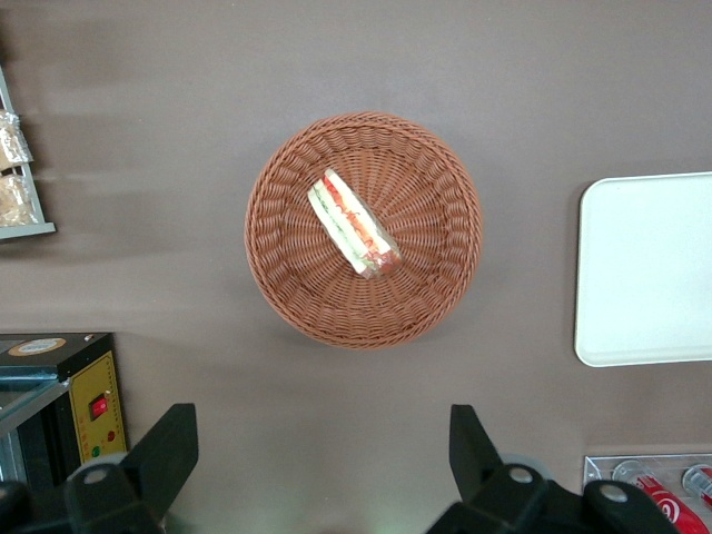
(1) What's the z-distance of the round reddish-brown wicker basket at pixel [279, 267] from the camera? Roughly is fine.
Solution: approximately 58 cm
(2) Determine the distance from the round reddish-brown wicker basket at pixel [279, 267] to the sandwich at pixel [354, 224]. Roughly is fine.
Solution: approximately 14 cm
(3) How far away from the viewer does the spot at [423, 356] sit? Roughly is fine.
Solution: approximately 62 cm
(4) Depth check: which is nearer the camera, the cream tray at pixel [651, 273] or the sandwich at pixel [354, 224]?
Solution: the sandwich
